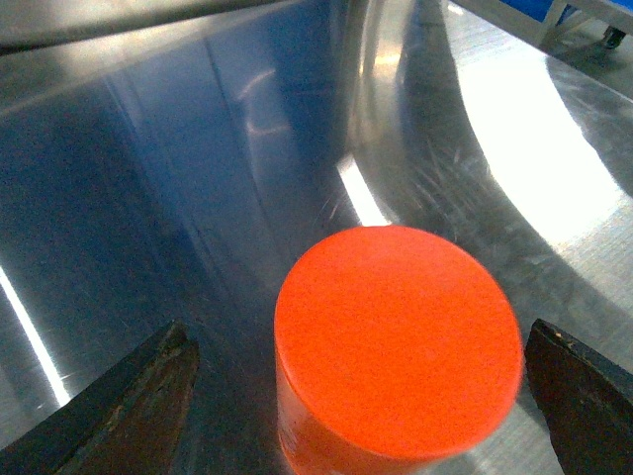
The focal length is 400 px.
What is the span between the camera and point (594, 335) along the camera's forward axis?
0.557 ft

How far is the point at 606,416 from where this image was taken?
0.233 ft

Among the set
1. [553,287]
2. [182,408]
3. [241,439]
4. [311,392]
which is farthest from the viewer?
[553,287]

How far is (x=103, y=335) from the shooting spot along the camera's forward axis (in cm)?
15.7

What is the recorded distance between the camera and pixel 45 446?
0.060 m

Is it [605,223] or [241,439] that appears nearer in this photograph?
[241,439]

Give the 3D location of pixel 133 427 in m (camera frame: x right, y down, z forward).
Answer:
(-0.034, 0.033, 0.071)

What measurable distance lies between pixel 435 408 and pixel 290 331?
0.090 feet

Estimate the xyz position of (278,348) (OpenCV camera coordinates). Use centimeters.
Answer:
(-0.8, 1.8, 7.1)

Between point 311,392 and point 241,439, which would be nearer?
point 311,392

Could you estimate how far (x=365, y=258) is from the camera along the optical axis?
0.254 ft

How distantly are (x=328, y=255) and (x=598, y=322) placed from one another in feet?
0.515

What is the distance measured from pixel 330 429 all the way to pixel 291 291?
0.025 m

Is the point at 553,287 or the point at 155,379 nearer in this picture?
the point at 155,379

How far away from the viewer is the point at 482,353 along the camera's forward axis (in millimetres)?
72

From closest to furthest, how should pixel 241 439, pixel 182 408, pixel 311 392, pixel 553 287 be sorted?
pixel 311 392, pixel 182 408, pixel 241 439, pixel 553 287

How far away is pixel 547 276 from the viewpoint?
0.610 feet

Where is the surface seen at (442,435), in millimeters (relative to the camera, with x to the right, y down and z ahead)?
(19, 30, 62)

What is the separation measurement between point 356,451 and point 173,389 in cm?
4.3

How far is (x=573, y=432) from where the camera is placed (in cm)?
8.0

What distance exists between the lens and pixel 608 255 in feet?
0.647
